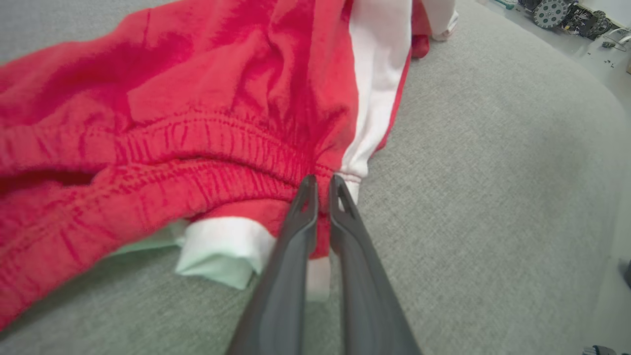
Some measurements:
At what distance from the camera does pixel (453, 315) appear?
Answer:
Maybe 102 mm.
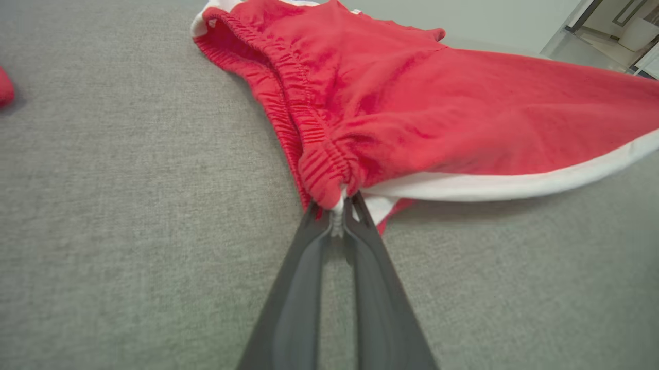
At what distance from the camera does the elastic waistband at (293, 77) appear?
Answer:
Maybe 151 mm.
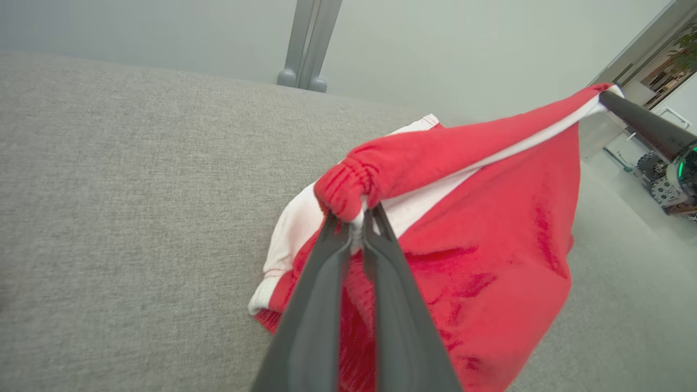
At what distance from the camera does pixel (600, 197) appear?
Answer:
Maybe 405 mm.
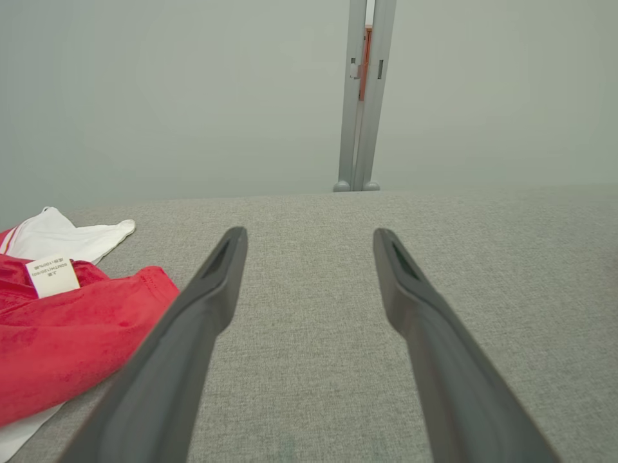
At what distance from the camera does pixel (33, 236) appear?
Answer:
Maybe 280 mm.
